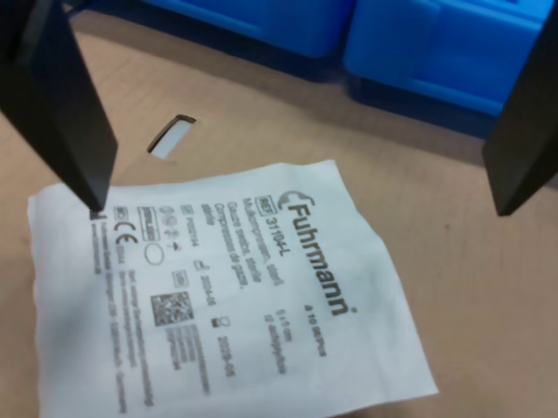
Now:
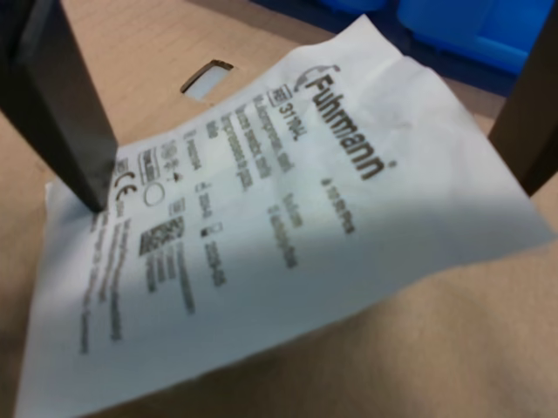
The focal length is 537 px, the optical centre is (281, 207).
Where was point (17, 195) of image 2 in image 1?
[8, 268]
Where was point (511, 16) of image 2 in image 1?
[441, 61]
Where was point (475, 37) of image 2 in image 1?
[412, 79]
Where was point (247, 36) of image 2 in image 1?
[208, 86]
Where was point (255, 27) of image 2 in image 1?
[216, 76]
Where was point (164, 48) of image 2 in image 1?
[132, 107]
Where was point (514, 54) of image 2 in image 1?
[448, 92]
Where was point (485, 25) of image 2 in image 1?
[420, 69]
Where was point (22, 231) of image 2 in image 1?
[14, 301]
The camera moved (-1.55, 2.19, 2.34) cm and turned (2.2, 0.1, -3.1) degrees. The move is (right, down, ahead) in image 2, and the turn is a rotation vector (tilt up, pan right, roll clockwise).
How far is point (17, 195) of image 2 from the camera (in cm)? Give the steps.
Match in image 1: (8, 268)
Lens distortion: small
With the camera's turn undone = (8, 268) rotated by (-2.2, -0.1, 3.1) degrees = (2, 274)
Shift in y = 274 - 195 = 79 px
Pixels from centre = 274 - 207 = 67 px
Depth = (focal length * move down - pixels from centre * move ahead) / shift = (537 * 2.19 - 67 * 2.34) / 79 = (1176.03 - 156.78) / 79 = 1019.25 / 79 = 12.9 cm
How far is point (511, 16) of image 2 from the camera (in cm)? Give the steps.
Match in image 1: (441, 61)
Lens distortion: small
With the camera's turn undone = (441, 61) rotated by (-2.2, -0.1, 3.1) degrees = (446, 92)
Shift in y = 92 - 16 = 76 px
Pixels from centre = 92 - 207 = -115 px
Depth = (focal length * move down - pixels from centre * move ahead) / shift = (537 * 2.19 - (-115) * 2.34) / 76 = (1176.03 - (-269.1)) / 76 = 1445.13 / 76 = 19.0 cm
